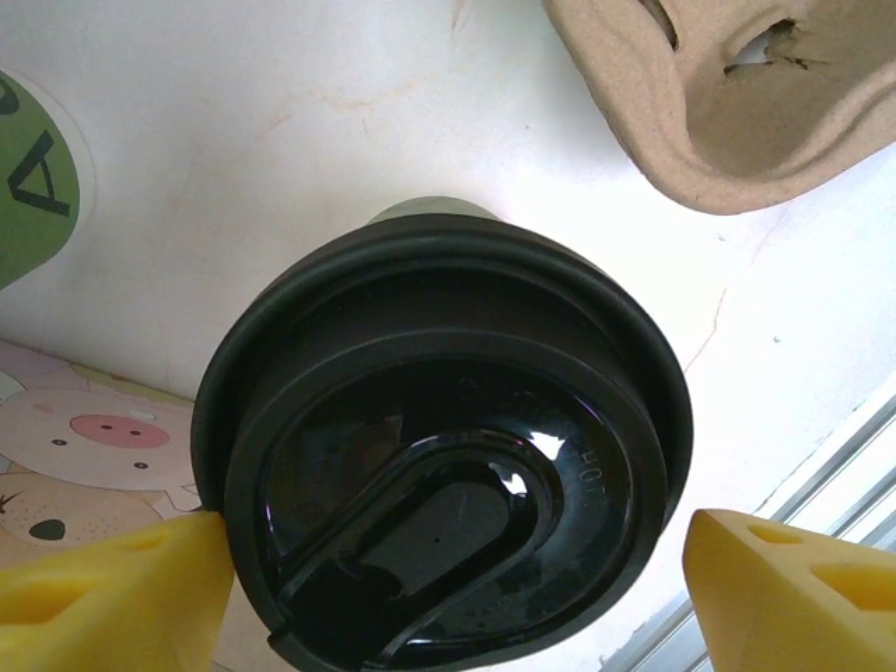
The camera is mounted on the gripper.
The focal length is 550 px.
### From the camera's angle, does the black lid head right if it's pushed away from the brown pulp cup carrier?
No.

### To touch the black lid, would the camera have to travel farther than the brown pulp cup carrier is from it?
No.

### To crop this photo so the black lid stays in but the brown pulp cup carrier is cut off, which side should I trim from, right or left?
Right.

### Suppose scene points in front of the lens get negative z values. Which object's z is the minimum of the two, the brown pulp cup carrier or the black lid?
The brown pulp cup carrier.

